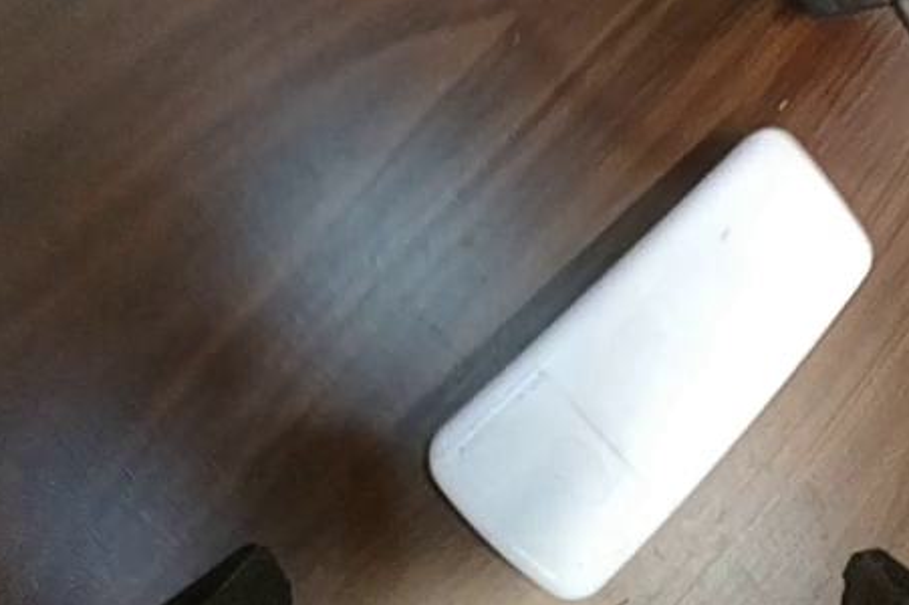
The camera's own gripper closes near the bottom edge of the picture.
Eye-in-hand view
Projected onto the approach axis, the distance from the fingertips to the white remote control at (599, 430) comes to 2.3 inches.
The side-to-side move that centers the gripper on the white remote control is 0.3 inches to the right.
